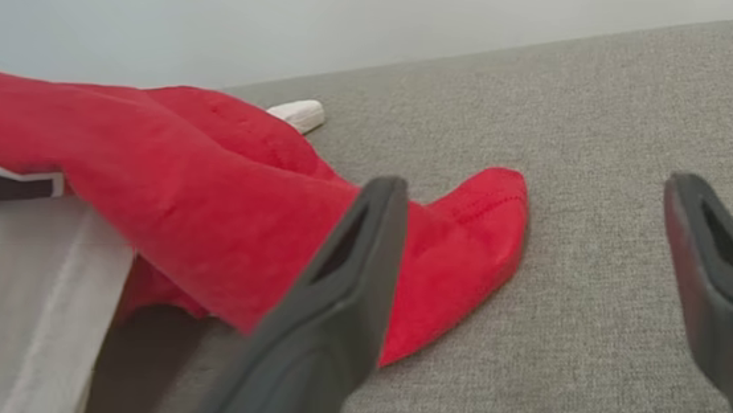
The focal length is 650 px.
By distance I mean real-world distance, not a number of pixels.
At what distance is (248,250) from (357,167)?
0.113m

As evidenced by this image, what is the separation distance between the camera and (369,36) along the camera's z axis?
0.582 meters

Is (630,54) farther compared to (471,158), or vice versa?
(630,54)

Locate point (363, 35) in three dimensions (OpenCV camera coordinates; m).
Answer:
(-0.004, -0.151, 0.582)

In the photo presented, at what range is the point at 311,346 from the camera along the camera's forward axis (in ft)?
0.266

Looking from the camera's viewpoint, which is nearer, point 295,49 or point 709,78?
point 709,78

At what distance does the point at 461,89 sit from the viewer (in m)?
0.354

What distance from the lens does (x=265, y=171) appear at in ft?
0.684

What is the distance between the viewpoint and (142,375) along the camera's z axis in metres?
0.249

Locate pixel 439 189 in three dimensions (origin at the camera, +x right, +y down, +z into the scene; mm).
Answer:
(30, -6, 272)

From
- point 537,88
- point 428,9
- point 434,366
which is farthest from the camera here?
point 428,9

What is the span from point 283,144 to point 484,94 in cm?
11.5

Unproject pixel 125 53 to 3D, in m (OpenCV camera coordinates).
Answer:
(-0.220, -0.146, 0.675)

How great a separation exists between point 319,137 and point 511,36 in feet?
0.852

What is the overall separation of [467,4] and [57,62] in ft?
1.342

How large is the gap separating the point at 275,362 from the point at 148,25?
2.049 ft

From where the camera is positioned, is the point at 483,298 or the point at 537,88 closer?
the point at 483,298

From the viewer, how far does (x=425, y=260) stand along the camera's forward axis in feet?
0.708

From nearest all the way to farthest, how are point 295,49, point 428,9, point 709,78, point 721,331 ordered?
point 721,331
point 709,78
point 428,9
point 295,49

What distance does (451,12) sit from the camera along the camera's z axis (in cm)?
54.3

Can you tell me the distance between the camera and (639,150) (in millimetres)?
250

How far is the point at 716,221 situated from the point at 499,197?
0.146 metres

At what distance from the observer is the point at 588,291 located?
0.203 m
